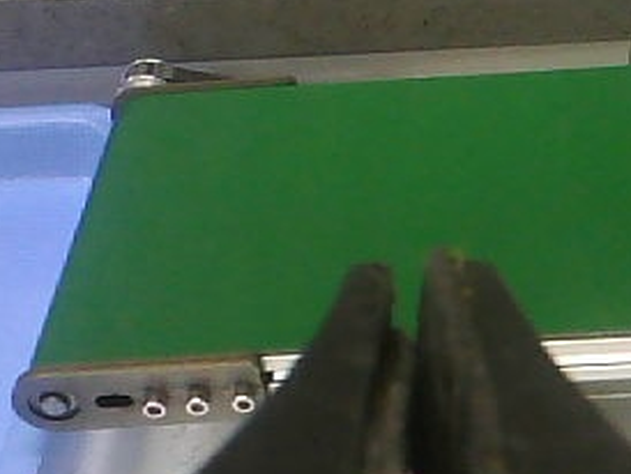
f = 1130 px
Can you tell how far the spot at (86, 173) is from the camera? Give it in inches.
22.5 inches.
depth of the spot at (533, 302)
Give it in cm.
38.1 centimetres.
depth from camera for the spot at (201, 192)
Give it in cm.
44.5 centimetres.
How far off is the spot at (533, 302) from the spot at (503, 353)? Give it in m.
0.288 metres.
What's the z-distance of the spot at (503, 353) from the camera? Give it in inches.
3.9 inches.
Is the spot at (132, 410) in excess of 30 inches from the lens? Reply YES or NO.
NO.
